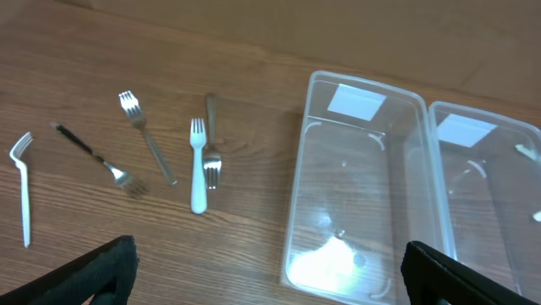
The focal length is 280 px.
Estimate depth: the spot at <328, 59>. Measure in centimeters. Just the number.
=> 59.4
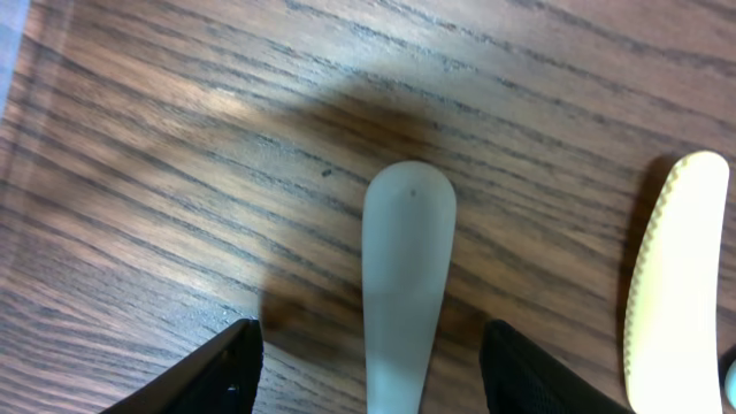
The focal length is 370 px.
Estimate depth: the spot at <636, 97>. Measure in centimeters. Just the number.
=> 8.8
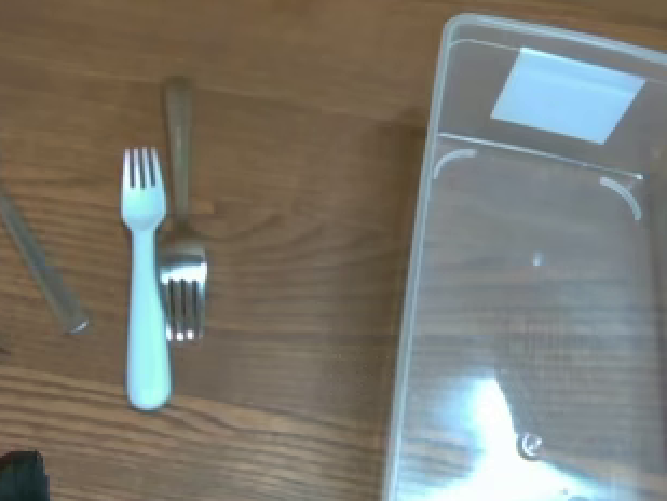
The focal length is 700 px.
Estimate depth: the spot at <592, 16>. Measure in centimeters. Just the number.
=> 56.1
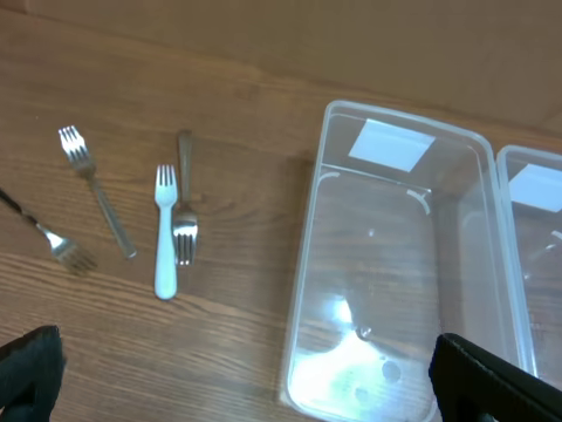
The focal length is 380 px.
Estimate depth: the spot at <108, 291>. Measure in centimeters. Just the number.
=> 36.7
